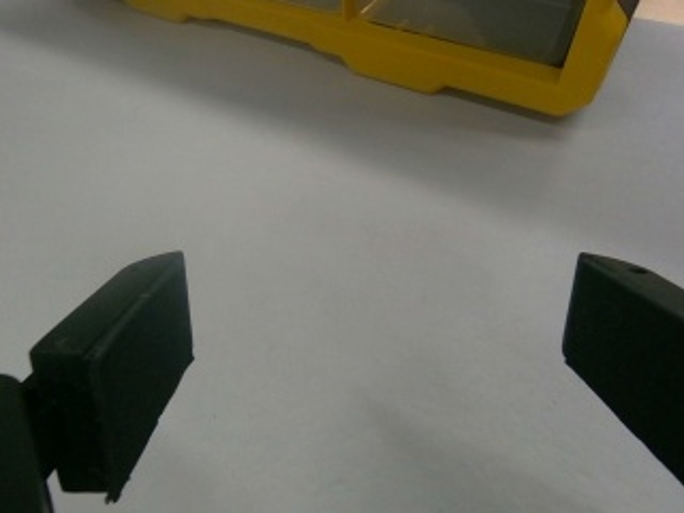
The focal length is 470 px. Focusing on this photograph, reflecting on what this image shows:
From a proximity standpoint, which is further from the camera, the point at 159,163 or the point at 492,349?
the point at 159,163

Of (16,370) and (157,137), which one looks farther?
(157,137)

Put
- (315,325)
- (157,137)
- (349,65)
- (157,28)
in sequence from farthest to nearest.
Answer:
(157,28)
(349,65)
(157,137)
(315,325)

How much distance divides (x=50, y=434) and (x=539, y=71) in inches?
9.36

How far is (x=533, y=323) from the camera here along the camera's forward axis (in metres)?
0.168

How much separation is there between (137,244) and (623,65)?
0.281 m

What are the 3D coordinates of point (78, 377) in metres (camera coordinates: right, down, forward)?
(-0.036, 0.017, 0.063)

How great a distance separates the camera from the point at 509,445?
0.142 m

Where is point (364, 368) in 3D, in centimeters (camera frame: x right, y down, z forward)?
(0.8, 3.8, 15.9)

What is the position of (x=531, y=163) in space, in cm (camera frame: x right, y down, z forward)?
(8.9, -4.4, 22.1)

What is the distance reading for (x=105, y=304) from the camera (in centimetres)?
7.5

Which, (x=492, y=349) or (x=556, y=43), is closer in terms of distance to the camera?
(x=492, y=349)

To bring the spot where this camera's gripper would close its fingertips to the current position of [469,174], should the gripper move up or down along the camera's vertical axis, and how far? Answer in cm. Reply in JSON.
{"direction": "up", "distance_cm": 4.5}

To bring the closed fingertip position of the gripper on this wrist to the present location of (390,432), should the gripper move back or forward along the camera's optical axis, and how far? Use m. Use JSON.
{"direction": "forward", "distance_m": 0.033}

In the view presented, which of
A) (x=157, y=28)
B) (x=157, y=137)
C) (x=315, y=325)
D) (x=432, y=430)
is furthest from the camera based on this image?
(x=157, y=28)

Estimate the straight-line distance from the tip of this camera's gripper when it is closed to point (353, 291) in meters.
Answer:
0.067

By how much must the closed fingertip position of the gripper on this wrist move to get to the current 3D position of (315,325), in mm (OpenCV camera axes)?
(-16, 19, 58)

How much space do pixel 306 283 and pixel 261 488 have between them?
0.075m

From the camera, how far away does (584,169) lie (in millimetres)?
217

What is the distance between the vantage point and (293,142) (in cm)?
23.6

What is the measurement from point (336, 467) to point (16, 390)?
3.92 inches

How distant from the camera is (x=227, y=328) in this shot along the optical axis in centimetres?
17.1

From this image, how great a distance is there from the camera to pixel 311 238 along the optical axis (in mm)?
196

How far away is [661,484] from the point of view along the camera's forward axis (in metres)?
0.134

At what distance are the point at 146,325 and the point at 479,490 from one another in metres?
0.108

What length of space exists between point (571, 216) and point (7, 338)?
0.755 feet

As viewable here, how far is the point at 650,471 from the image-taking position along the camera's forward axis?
0.137m
